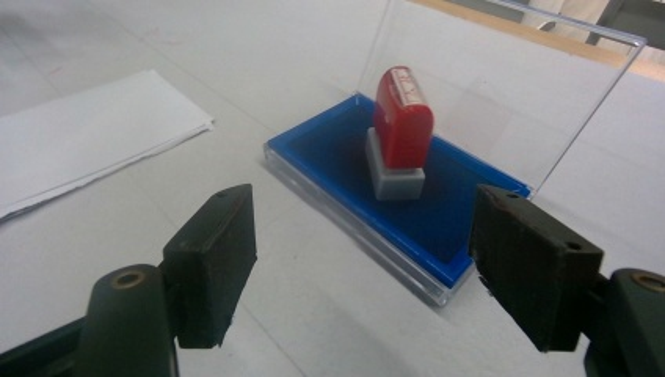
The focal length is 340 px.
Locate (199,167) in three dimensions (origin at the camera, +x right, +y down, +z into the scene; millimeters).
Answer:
(-84, -13, 217)

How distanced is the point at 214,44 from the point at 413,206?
0.894 ft

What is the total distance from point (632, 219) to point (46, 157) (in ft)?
1.188

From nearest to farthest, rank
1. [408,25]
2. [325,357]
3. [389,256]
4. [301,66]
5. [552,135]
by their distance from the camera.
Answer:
[325,357] → [389,256] → [552,135] → [408,25] → [301,66]

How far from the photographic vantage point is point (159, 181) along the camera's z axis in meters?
0.207

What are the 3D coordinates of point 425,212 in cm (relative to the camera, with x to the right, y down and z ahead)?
(4.9, 1.3, 17.7)

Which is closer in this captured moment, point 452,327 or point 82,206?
point 452,327

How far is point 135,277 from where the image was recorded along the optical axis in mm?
65

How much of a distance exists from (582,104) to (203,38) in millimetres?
332

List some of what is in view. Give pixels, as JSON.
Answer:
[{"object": "clear plastic lid", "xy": [502, 87]}]

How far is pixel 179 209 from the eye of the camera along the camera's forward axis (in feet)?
0.632

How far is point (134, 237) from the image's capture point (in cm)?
17.9

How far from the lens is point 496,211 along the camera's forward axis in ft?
0.289

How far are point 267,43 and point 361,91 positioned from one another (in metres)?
0.145

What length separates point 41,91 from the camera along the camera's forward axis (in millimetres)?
273

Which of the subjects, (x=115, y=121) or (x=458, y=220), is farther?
(x=115, y=121)

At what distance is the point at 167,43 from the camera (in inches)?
13.38

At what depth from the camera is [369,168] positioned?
7.83 inches
